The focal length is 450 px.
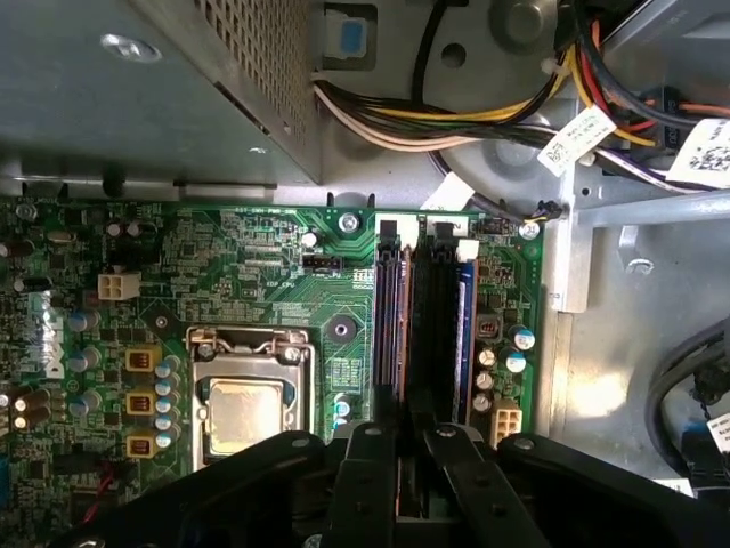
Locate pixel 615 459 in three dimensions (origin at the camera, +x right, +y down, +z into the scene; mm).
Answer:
(114, 82, 204)

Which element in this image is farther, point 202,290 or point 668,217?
point 202,290

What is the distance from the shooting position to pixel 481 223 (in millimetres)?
180

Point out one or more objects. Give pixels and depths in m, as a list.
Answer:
- green motherboard (261, 274): 0.184 m
- perforated power supply box (171, 79): 0.063 m
- processor socket (245, 401): 0.184 m

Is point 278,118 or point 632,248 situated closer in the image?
point 278,118

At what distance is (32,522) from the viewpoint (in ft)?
0.642

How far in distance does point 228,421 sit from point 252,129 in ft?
0.436

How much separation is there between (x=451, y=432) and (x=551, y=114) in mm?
132

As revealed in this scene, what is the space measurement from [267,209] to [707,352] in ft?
0.629

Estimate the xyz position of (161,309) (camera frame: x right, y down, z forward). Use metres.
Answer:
(-0.085, 0.013, 0.186)

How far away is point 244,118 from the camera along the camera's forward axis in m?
0.083

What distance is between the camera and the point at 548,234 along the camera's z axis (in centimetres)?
18.6

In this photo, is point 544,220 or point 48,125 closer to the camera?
point 48,125

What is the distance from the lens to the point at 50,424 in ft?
0.629

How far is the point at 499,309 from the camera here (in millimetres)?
182

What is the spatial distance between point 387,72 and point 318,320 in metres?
0.105

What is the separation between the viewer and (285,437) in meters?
0.113

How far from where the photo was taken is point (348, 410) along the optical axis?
187 millimetres
